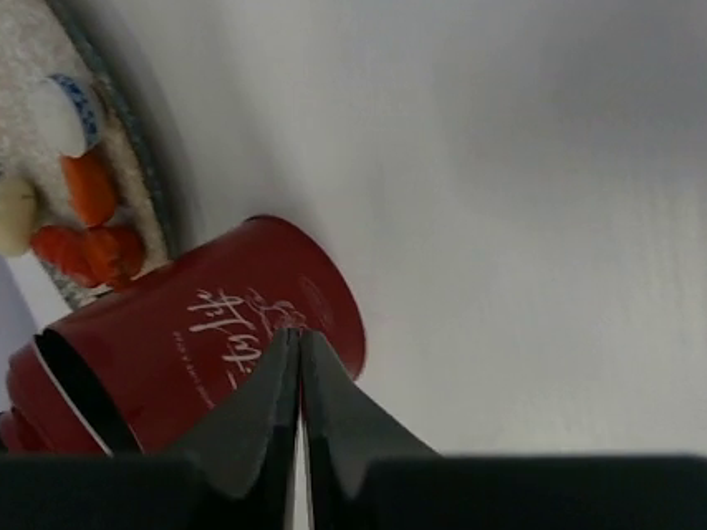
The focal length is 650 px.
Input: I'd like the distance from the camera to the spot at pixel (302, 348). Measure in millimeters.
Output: I'd estimate 135 mm.
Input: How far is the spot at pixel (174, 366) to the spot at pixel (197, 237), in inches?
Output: Roughly 5 in.
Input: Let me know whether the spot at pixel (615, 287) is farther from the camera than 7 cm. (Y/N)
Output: Y
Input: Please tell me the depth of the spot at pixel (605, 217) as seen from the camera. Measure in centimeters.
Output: That's 16 cm.
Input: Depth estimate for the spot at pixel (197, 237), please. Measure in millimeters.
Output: The spot at pixel (197, 237) sits about 327 mm away.
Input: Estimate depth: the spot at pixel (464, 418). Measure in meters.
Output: Approximately 0.24 m.
